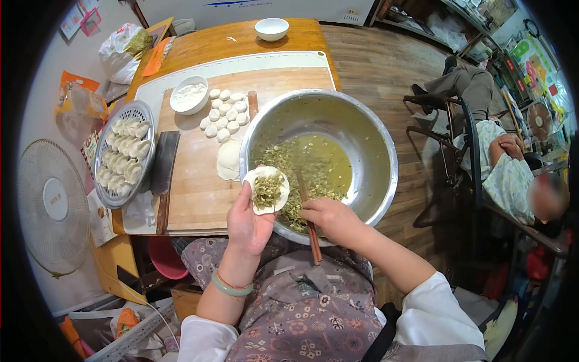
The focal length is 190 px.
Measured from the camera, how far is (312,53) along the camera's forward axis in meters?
0.589

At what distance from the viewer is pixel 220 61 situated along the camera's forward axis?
539 mm

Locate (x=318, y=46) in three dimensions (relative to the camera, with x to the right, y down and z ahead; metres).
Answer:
(0.069, -0.526, 0.607)

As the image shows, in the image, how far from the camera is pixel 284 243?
1.539ft

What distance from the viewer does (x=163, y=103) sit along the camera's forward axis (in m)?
0.471

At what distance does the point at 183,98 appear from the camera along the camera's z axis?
457 millimetres

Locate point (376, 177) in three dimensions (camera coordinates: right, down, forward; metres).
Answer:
(0.189, -0.001, 0.435)

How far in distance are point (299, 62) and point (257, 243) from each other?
0.601 metres

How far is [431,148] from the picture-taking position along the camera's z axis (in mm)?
1209

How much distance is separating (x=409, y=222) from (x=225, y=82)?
1267 millimetres

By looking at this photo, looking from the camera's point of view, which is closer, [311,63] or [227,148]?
[227,148]

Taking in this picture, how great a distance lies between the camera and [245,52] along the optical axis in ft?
1.847

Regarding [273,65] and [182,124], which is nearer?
[182,124]

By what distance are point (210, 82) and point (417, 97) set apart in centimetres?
137.8

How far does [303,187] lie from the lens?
0.430 m

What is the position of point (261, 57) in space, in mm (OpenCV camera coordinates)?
(-144, -434, 563)

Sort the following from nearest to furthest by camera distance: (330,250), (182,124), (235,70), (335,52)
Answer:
(330,250), (182,124), (235,70), (335,52)

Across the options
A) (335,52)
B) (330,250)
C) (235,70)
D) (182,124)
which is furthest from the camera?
(335,52)

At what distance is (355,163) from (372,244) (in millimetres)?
249

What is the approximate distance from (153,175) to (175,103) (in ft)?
0.744

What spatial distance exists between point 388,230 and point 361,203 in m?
0.728

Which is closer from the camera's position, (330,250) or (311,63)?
(330,250)

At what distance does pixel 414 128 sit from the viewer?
1236 millimetres
